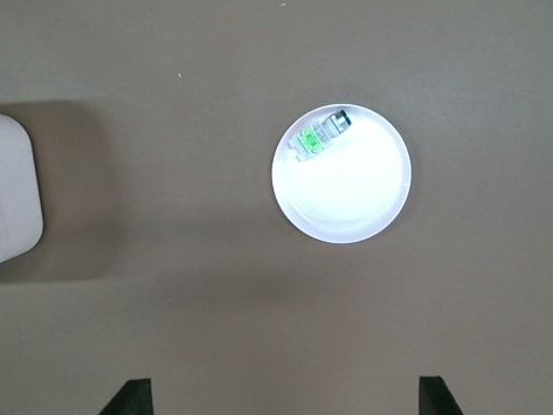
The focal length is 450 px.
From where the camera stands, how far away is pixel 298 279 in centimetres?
64.1

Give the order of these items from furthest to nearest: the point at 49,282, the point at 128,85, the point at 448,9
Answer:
the point at 49,282, the point at 128,85, the point at 448,9

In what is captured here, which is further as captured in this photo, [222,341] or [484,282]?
[222,341]

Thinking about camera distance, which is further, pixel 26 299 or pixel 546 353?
pixel 26 299

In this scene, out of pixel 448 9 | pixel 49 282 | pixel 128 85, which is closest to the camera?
pixel 448 9

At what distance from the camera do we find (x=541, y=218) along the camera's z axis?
581mm

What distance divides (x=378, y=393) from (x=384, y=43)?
1.608 feet

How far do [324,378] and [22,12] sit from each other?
66.2 cm

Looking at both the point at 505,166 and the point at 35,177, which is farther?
the point at 35,177

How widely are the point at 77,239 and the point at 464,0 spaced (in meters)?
0.624

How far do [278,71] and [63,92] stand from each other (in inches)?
11.91

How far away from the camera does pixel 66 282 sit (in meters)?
0.693

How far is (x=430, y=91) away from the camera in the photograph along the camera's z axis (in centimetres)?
58.4

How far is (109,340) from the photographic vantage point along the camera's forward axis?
27.36 inches

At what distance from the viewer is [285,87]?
611mm

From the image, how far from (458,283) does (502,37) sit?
33.0cm

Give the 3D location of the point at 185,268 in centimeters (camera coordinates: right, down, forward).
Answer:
(-13.0, 8.8, 66.3)

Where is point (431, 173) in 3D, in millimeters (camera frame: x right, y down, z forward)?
(210, -46, 596)

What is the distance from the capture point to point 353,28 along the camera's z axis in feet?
1.933

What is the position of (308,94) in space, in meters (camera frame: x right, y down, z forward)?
(0.043, -0.151, 0.608)

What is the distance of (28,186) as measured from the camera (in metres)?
0.644

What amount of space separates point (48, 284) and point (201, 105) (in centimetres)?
35.4

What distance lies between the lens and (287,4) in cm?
59.8
